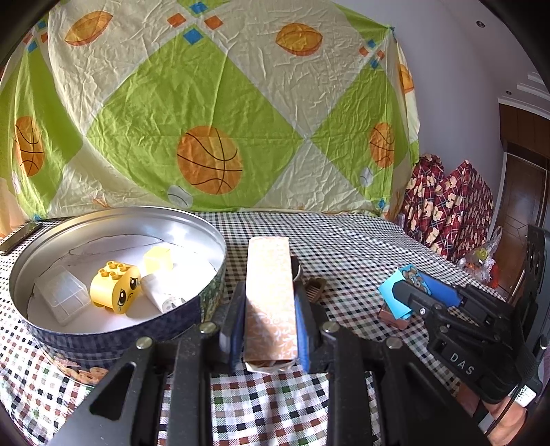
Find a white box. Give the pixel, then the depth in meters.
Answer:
(162, 295), 0.183 meters

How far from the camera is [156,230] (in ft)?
1.015

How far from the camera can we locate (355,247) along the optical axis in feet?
1.418

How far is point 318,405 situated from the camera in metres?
0.121

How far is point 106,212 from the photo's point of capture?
0.264m

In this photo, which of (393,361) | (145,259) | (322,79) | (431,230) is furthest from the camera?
(431,230)

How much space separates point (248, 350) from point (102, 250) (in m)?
0.308

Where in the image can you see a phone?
(21,235)

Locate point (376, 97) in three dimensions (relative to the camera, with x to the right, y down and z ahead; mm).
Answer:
(360, -458, 522)

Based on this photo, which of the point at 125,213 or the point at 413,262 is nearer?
the point at 125,213

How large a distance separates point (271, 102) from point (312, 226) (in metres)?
0.326

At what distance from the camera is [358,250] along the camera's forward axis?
0.422 metres

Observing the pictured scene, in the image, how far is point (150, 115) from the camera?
344 mm

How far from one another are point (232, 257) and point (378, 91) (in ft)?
2.281

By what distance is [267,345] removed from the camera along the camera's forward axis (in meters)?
0.090

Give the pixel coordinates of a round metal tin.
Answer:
[113,329]

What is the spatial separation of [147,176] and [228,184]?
0.643 ft

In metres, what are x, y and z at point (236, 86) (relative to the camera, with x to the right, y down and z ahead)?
(-0.073, -0.336, 0.386)

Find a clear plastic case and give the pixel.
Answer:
[64,295]

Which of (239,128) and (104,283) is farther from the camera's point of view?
(239,128)

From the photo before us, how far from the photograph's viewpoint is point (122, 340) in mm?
92

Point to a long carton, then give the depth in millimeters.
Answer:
(268, 261), 123 millimeters

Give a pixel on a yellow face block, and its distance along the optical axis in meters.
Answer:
[117, 288], 0.159 meters
